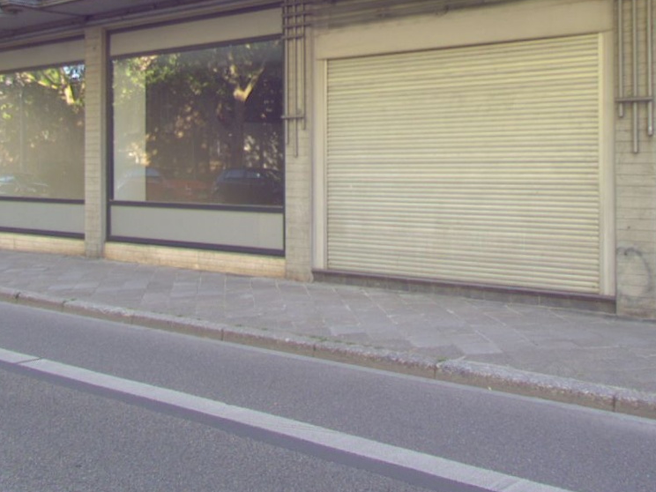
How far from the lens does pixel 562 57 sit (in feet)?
28.0

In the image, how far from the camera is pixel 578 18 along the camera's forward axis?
27.5ft

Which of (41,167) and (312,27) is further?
(41,167)

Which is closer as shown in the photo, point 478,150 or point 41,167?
point 478,150

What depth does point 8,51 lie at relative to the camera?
14.3 meters

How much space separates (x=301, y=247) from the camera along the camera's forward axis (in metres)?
10.6

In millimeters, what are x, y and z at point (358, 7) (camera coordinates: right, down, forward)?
(348, -2652, 9887)

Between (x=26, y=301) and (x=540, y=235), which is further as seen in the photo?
(x=26, y=301)

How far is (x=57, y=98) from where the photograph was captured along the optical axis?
658 inches

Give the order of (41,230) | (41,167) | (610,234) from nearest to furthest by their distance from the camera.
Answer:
1. (610,234)
2. (41,230)
3. (41,167)

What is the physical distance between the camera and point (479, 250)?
9.25 m

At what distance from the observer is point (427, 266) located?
31.6ft

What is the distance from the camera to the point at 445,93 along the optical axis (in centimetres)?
935

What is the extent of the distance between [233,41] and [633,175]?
17.5 feet

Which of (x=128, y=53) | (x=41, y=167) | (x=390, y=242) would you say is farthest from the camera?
(x=41, y=167)

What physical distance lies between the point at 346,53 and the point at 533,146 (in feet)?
8.22

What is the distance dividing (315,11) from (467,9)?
1883mm

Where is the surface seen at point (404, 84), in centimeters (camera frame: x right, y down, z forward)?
(83, -173, 962)

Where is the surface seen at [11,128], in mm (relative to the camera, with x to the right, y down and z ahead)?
(-5922, -2122, 15965)

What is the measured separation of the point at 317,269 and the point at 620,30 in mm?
4313

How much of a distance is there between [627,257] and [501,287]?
132cm

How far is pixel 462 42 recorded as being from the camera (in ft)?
29.9

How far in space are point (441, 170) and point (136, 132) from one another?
5.71 m
